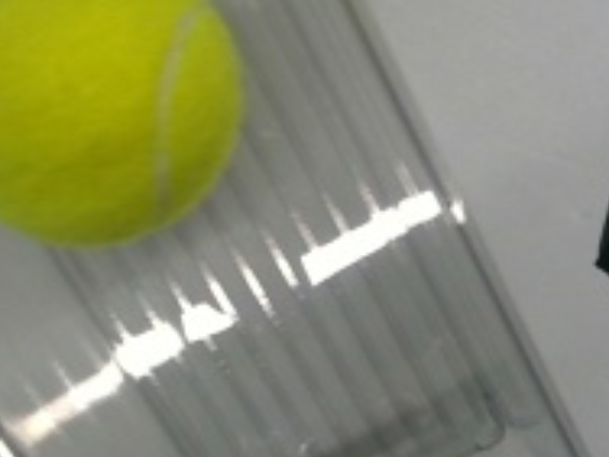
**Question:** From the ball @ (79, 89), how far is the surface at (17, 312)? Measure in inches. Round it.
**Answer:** 4 in

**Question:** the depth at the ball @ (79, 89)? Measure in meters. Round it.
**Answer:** 0.14 m

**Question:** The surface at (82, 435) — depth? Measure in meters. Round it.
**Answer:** 0.22 m

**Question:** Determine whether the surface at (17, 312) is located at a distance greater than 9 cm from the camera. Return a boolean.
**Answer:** True

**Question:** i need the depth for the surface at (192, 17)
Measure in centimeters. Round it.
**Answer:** 15 cm

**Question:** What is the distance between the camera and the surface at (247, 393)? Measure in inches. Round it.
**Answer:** 9 in

